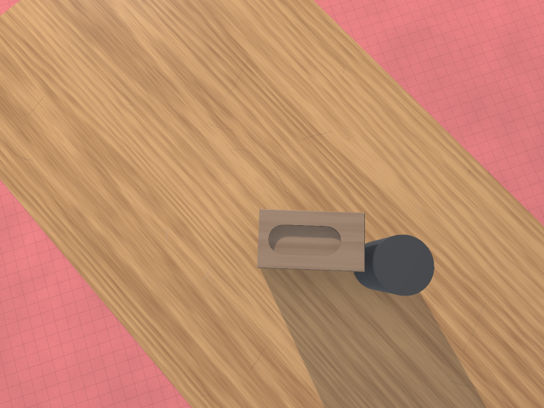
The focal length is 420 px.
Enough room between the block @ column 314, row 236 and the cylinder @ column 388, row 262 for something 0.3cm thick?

Yes

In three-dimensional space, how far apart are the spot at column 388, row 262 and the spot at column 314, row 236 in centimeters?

4.4

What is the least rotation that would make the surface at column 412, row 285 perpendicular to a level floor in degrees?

90

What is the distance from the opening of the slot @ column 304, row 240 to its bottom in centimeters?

0.3

